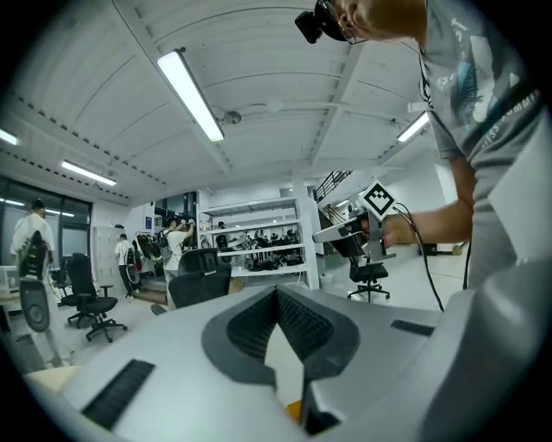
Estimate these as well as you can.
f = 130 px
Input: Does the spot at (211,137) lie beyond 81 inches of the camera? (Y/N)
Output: N
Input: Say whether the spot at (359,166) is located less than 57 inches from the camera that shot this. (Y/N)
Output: N
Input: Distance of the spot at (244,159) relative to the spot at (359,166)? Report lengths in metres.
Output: about 2.986 metres
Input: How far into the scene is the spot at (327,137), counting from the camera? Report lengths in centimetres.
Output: about 200.5 centimetres
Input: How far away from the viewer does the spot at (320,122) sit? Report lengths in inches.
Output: about 73.2 inches
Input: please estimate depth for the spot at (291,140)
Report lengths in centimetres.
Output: about 231.7 centimetres
